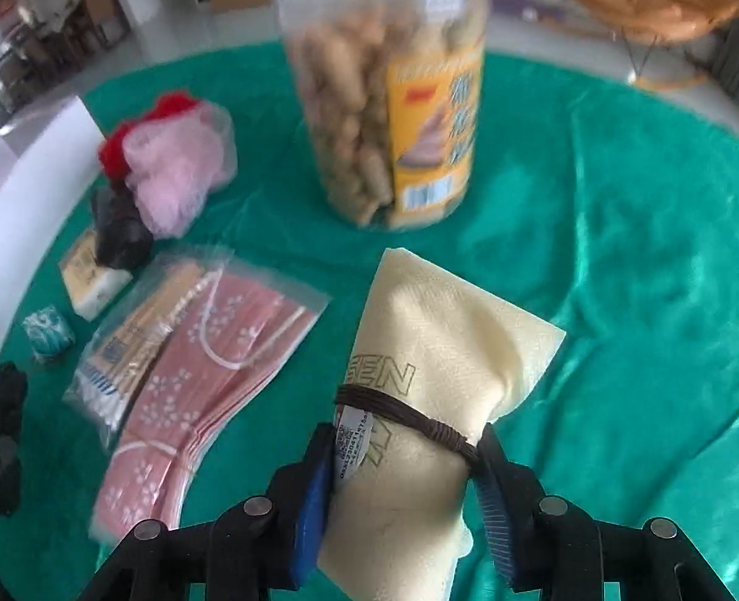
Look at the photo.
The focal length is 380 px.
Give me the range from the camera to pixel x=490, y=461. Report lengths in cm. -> 8.9 centimeters.
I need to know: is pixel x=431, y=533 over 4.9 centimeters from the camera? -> Yes.
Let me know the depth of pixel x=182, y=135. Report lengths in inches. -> Approximately 9.4 inches.
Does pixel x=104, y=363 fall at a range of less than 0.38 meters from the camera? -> Yes.
